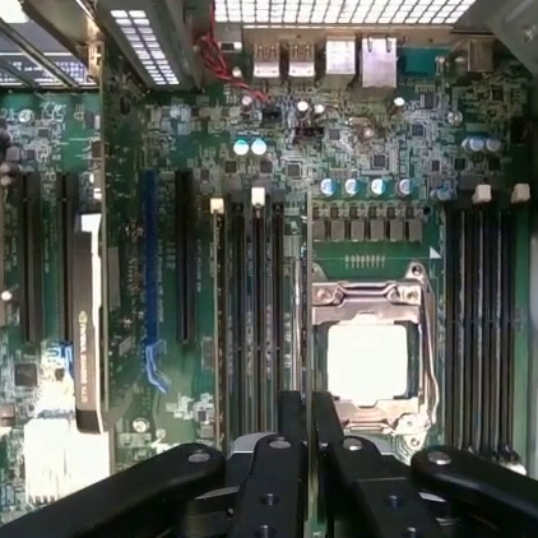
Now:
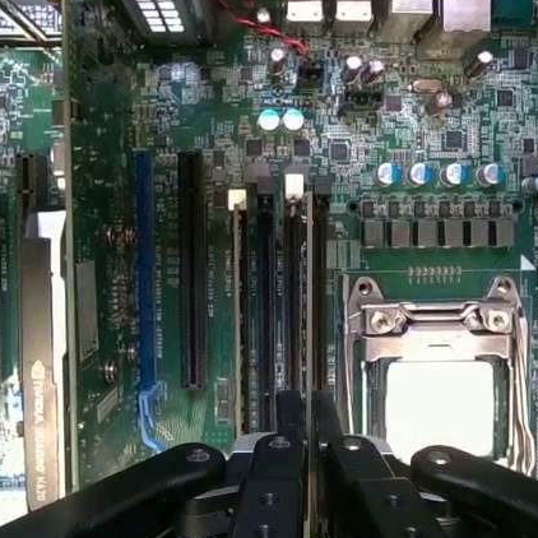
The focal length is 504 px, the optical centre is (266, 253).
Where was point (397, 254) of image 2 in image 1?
[336, 245]
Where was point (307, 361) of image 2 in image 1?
[270, 325]
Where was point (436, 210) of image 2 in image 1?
[366, 214]
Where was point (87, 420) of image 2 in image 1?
[113, 351]
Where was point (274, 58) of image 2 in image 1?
[244, 102]
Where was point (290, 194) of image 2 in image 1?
[255, 202]
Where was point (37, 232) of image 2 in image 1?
[81, 228]
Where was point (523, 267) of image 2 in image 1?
[431, 255]
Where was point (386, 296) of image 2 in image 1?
[328, 276]
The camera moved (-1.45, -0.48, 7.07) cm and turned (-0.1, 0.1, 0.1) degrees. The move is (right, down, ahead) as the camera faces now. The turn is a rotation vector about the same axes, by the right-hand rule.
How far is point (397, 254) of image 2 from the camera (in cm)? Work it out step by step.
In image 1: (336, 245)
Lens distortion: small
Without the rotation = (336, 245) rotated by (0.1, -0.1, -0.1) degrees = (335, 244)
Parallax in x = 335 − 397 = -62 px
Pixels from centre = 335 − 266 = 69 px
Depth = (focal length × move right − pixels from centre × move ahead) / parallax = (504 × (-1.45) − 69 × 7.07) / (-62) = (-730.8 − 487.83) / (-62) = -1218.63 / (-62) = 19.7 cm
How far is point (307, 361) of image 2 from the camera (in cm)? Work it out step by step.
In image 1: (270, 325)
Lens distortion: small
Without the rotation = (270, 325) rotated by (0.1, -0.1, -0.1) degrees = (269, 324)
Parallax in x = 269 − 307 = -38 px
Pixels from centre = 269 − 266 = 3 px
Depth = (focal length × move right − pixels from centre × move ahead) / parallax = (504 × (-1.45) − 3 × 7.07) / (-38) = (-730.8 − 21.21) / (-38) = -752.01 / (-38) = 19.8 cm
